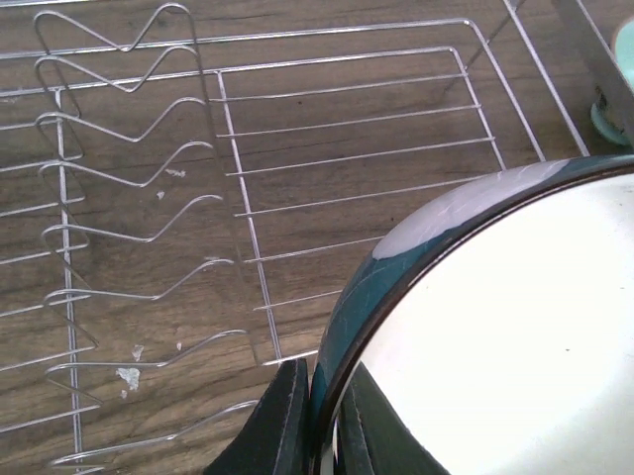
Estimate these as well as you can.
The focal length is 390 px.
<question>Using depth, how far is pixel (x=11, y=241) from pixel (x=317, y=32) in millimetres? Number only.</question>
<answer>285</answer>
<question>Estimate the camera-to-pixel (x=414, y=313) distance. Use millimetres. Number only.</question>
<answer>108</answer>
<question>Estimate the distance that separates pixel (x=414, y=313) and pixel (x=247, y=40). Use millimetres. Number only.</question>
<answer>305</answer>
